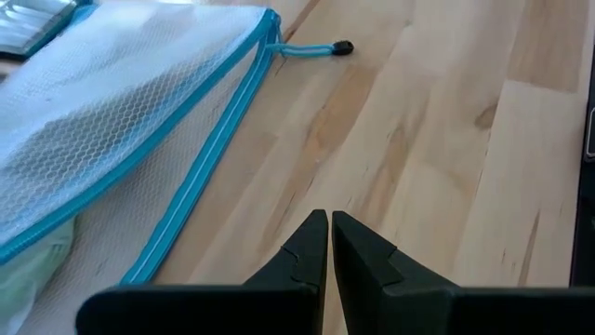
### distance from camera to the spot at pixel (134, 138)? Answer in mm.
180

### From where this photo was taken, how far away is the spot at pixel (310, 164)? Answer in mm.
211

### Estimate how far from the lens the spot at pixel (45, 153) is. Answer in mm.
157

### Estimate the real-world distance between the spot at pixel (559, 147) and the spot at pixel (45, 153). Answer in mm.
307

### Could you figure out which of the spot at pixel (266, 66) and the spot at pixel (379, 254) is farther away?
spot at pixel (266, 66)

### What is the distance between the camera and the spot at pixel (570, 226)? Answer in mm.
171

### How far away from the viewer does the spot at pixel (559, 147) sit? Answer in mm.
195

